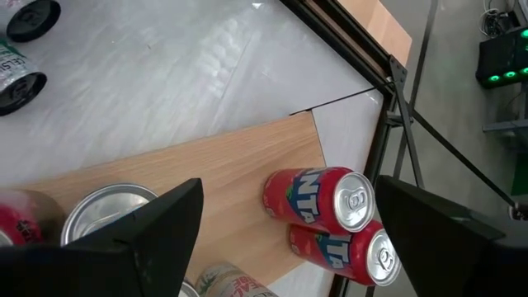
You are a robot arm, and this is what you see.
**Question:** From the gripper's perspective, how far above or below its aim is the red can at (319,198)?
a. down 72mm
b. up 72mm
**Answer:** a.

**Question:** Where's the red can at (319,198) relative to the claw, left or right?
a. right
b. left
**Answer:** a.

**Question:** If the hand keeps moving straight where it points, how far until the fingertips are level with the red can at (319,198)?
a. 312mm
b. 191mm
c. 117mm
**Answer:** c.

